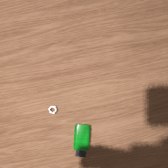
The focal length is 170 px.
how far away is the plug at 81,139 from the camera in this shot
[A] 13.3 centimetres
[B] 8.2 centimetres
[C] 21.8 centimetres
[C]
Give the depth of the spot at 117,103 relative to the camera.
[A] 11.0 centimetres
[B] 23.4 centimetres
[B]
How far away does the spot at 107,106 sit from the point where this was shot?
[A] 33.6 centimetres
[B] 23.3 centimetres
[B]
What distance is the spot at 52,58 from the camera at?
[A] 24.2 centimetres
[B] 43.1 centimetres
[A]
